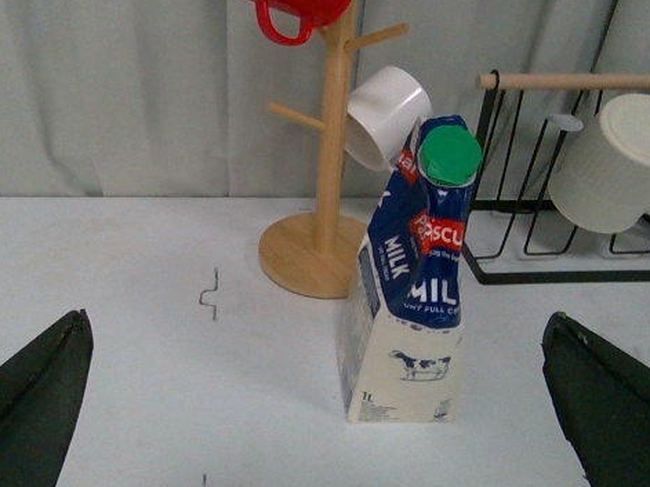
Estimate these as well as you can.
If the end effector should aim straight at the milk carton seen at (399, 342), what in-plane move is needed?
right: 74 millimetres, down: 161 millimetres
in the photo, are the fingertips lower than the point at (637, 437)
no
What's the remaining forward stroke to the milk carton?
157 millimetres
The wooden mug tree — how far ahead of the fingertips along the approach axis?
358 millimetres
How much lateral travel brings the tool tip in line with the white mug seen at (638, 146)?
right: 279 millimetres
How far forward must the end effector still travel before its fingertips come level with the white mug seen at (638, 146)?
298 millimetres
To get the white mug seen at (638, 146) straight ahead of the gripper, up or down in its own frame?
down
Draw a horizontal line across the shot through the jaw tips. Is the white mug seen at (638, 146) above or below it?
above
